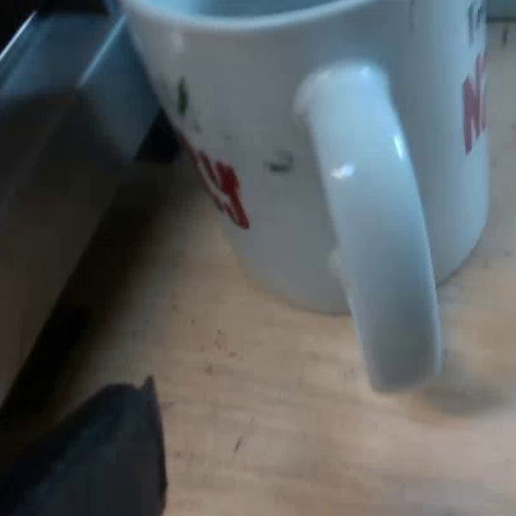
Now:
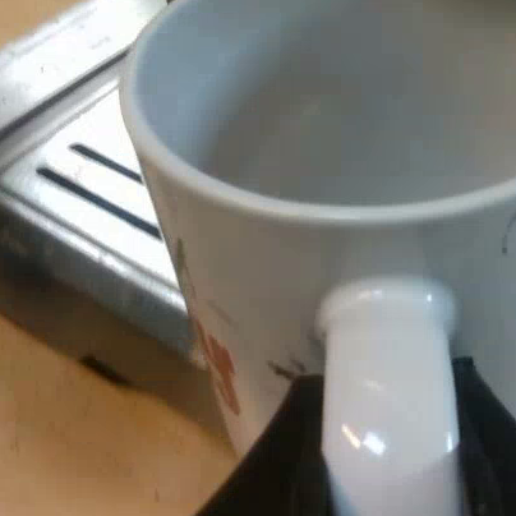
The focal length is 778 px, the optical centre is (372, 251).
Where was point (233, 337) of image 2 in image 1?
moved
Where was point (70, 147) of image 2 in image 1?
out of view
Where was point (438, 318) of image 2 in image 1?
moved
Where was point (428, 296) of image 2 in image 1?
moved
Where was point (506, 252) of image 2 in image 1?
moved
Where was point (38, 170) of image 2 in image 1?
out of view
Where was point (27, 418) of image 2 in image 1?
out of view
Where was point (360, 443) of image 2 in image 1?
moved
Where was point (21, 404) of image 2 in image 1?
out of view
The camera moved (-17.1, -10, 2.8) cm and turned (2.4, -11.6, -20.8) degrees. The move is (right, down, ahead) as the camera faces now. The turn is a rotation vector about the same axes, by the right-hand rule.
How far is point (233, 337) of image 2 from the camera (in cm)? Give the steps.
Match in image 1: it moved, so can't triangulate
Depth ≈ 12.9 cm
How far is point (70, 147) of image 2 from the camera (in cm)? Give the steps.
Match in image 1: out of view, so can't triangulate
Depth ≈ 29.4 cm
